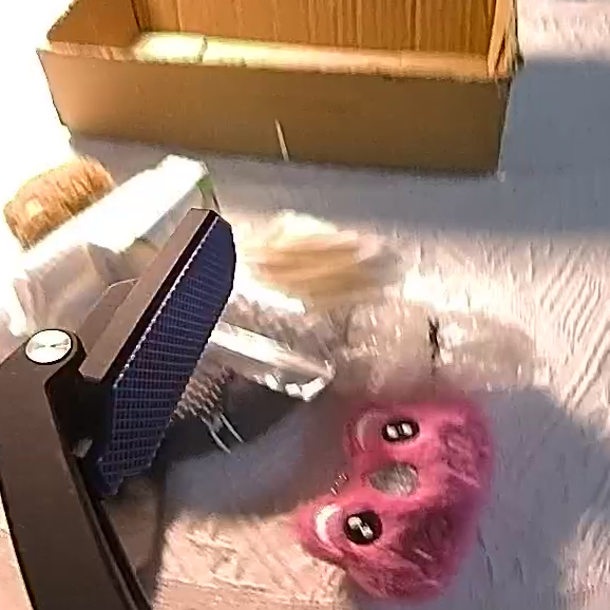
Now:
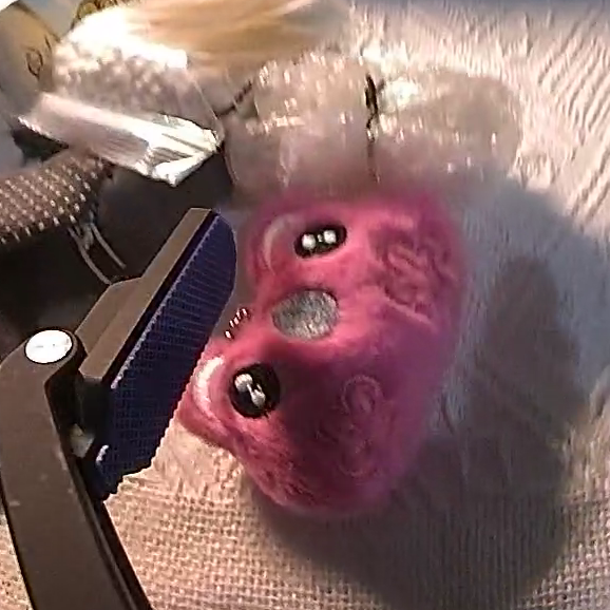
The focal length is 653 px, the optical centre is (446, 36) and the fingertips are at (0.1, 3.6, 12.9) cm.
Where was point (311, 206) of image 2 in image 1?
[391, 406]
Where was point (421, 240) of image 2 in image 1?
[468, 430]
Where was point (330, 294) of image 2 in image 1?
[412, 467]
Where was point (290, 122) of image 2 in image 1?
[377, 352]
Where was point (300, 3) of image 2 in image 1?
[368, 253]
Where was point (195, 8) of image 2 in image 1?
[288, 253]
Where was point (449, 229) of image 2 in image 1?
[485, 421]
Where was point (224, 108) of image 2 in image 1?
[329, 342]
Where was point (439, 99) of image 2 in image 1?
[482, 341]
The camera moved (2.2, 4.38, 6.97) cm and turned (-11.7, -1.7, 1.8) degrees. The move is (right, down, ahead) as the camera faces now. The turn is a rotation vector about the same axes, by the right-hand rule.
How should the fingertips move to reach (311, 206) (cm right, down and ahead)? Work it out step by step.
Same point in image 1: (391, 406)
Lens distortion: large, but it has little effect on this depth
Corrected for the turn = (391, 406) rotated by (11.7, 1.7, -1.8) degrees = (423, 247)
Shift in x = 423 − 311 = 112 px
Pixels from centre = 423 − 446 = -23 px
Depth = (focal length × move right − pixels from centre × move ahead) / shift = (653 × 2.2 − (-23) × 6.97) / 112 = (1436.6 − (-160.31)) / 112 = 1596.91 / 112 = 14.3 cm
Right of the camera ≈ -3.1 cm
Down from the camera ≈ 3.9 cm
Offset = (right, down, depth) − fingertips = (-3.1, 3.9, 14.3) − (0.1, 3.6, 12.9) = (-3.2, 0.3, 1.4) cm
Between the fingers? maybe
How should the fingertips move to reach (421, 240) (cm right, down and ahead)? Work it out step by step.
Same point in image 1: (468, 430)
Lens distortion: too large to triangulate
Depth by eye ≈ 13.5 cm
Right of the camera ≈ -0.5 cm
Down from the camera ≈ 4.4 cm
Offset = (right, down, depth) − fingertips = (-0.5, 4.4, 13.5) − (0.1, 3.6, 12.9) = (-0.6, 0.8, 0.6) cm
Between the fingers? yes
